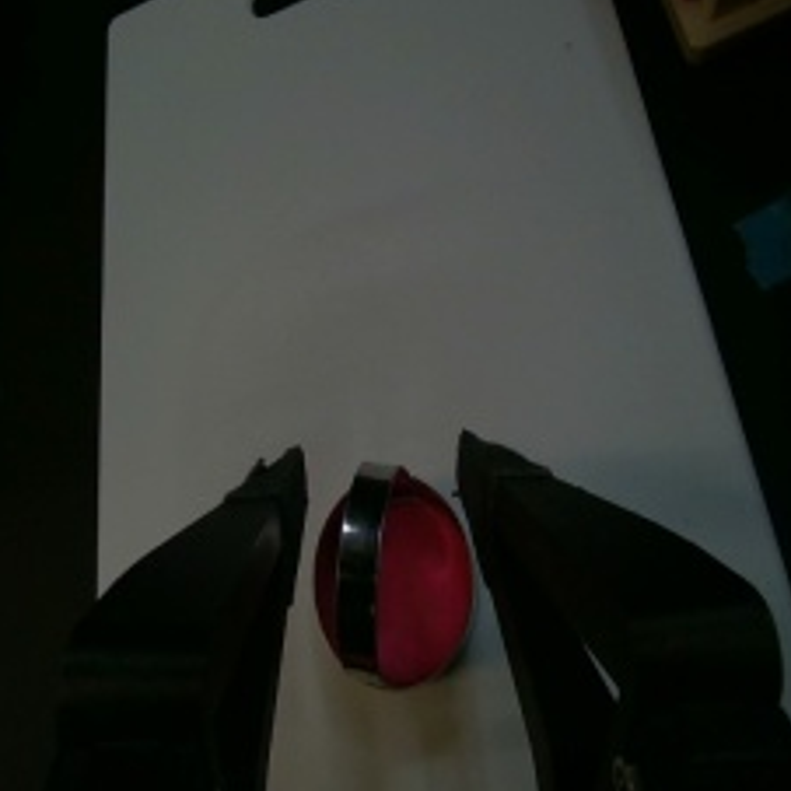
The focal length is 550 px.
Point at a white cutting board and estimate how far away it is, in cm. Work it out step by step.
Location: (386, 215)
Edge pixels: (102, 486), (702, 305)
Size in the image = √((702 - 102)² + (486 - 305)²) = 627 px
Physical size ≈ 24.9 cm
Depth = focal length · physical size / size in the image = 550 · 24.9 / 627 = 21.8 cm
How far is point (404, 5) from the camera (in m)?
0.26
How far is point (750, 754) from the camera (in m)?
0.07
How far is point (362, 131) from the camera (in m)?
0.25
